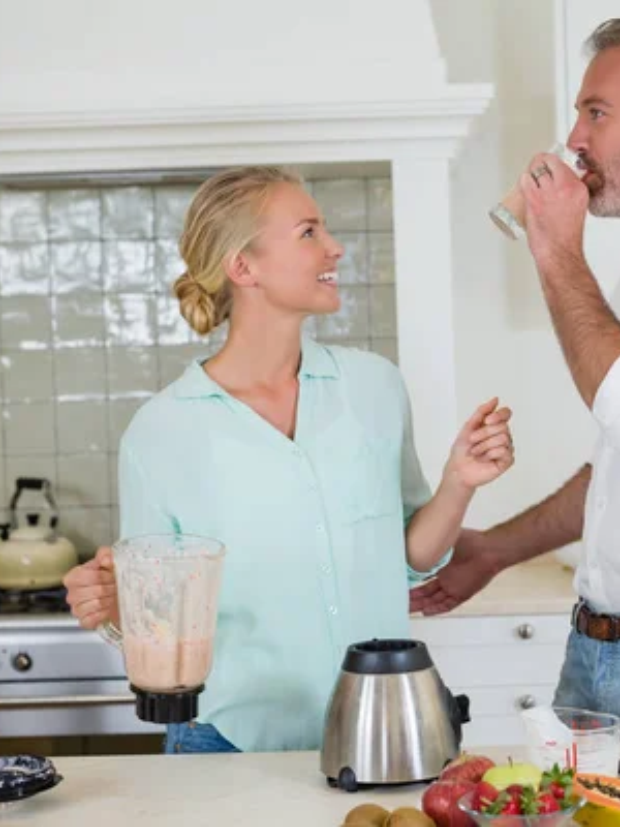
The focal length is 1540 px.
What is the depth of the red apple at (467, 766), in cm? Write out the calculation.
Edges: (438, 780), (496, 763)
True size ~ 6.6 cm
Apparent size = sqrt((496 - 438)**2 + (780 - 763)**2) = 60 px
Depth = focal length * true size / apparent size = 1540 * 6.6 / 60 = 169.4 cm
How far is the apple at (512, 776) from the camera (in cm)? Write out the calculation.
Edges: (481, 776), (543, 772)
True size ~ 6.4 cm
Apparent size = sqrt((543 - 481)**2 + (776 - 772)**2) = 62 px
Depth = focal length * true size / apparent size = 1540 * 6.4 / 62 = 159.0 cm
